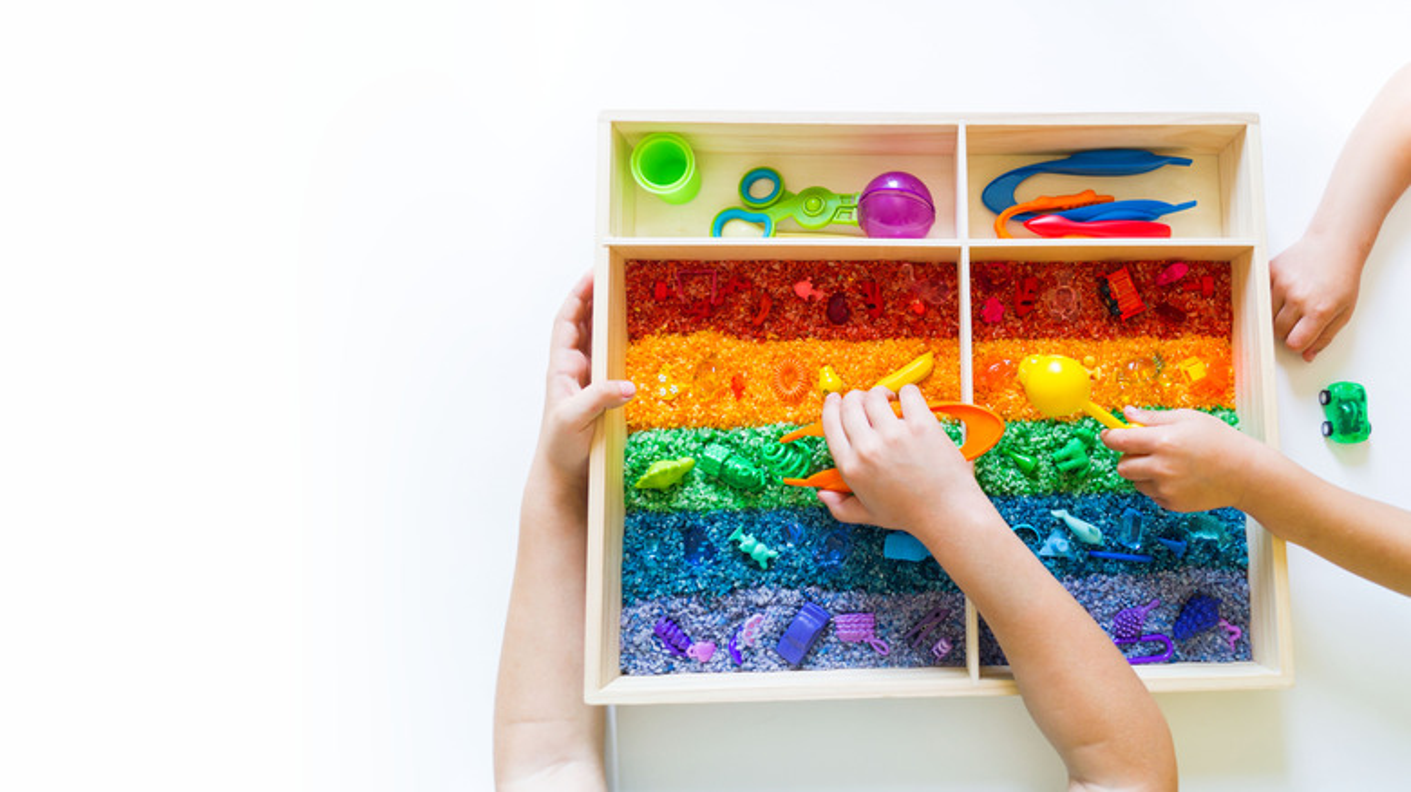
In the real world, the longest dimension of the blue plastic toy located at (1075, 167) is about 6.1 inches.
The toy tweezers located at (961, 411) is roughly 2.4 inches across.
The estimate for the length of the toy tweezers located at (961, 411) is 6.1 inches.
